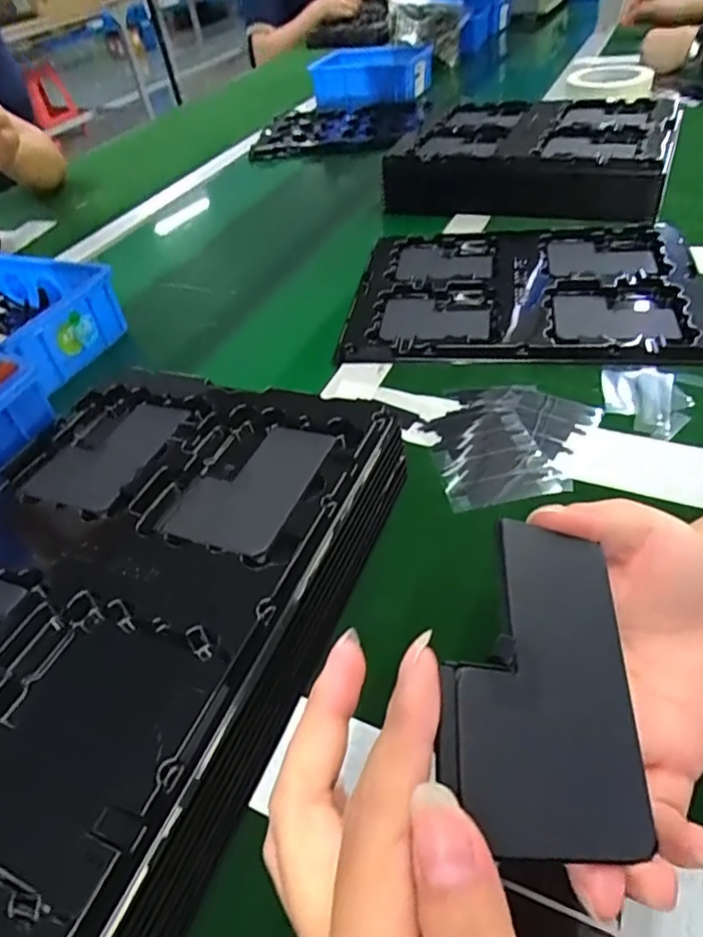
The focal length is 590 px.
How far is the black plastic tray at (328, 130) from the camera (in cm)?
97.4
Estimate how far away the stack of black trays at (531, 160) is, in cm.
67.9
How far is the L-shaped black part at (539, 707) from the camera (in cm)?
16.6
